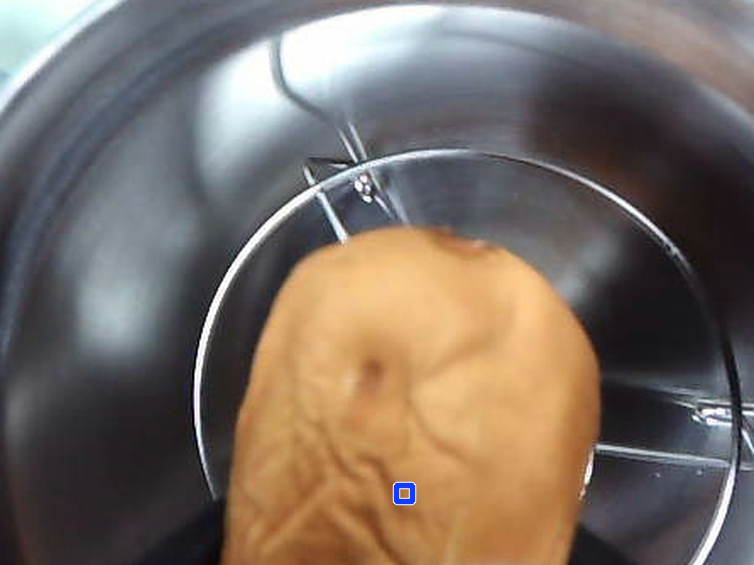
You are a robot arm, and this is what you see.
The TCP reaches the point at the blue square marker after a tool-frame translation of 0.2 centimetres to the right, 2.8 centimetres up and 3.5 centimetres back.
